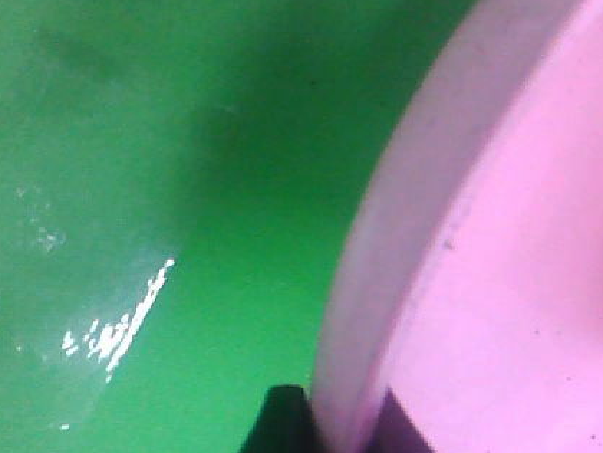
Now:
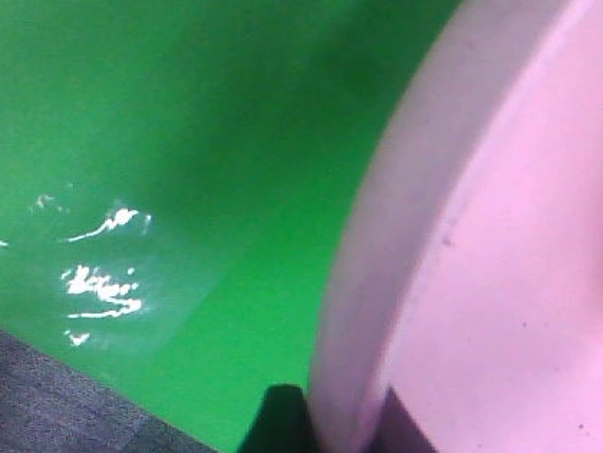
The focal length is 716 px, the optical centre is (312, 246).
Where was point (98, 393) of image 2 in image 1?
hidden
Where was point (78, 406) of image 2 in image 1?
hidden
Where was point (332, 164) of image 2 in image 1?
[175, 231]
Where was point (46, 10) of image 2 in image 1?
out of view
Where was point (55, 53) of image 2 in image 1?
out of view
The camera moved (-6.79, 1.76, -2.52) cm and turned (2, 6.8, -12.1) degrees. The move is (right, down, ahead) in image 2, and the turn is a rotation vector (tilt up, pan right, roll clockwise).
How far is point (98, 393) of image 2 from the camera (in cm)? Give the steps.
Same point in image 1: hidden, so can't triangulate
Estimated depth ≈ 116.8 cm
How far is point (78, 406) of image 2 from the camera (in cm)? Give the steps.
Same point in image 1: hidden, so can't triangulate
Estimated depth ≈ 116.4 cm
